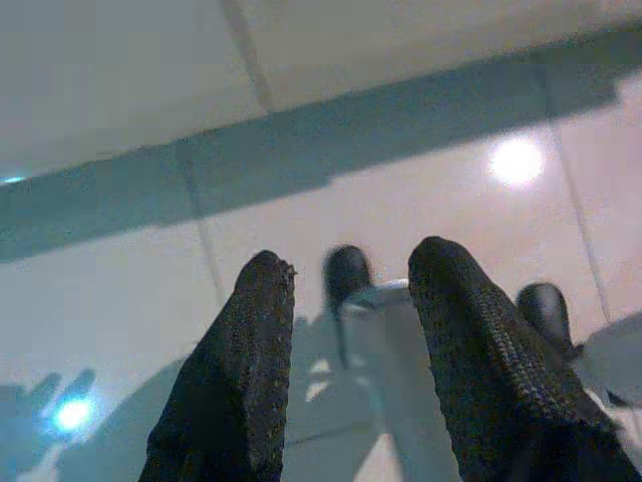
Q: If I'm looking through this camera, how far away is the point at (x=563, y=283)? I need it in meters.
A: Approximately 0.64 m.
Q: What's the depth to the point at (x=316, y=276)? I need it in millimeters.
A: The depth is 623 mm.
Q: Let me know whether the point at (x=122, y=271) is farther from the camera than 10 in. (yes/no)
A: Yes.
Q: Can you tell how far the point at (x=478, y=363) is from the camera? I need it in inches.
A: Its depth is about 3 in.
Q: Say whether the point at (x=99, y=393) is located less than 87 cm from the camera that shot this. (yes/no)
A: Yes.
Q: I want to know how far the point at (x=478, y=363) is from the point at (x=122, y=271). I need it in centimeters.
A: Approximately 66 cm.
